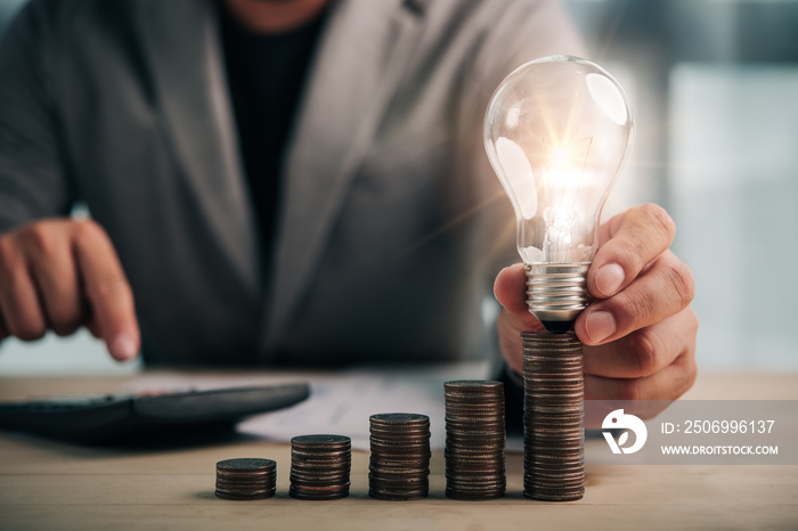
<question>What's the z-distance of the glowing light bulb seen at <559, 172> from the camera in centimetres? Roughly is fine. Don't use digits.</question>
<answer>Forty-four centimetres.</answer>
<question>How much is the distance from pixel <576, 133> to pixel <610, 288> in centimetres? Roughly is fine. Don't use digits.</question>
<answer>Eight centimetres.</answer>
<question>I want to know how far pixel <552, 287> is from the camera. [centimetres] Roughly is fine. Don't use digits.</question>
<answer>Thirty-nine centimetres.</answer>
<question>How far is pixel <576, 133> from where the picture was taken in centimetres? Roughly is fine. Don't use digits.</question>
<answer>Forty-three centimetres.</answer>
<question>Say which is nearer to the lens: pixel <8, 256> or pixel <610, 288>.</question>
<answer>Pixel <610, 288>.</answer>
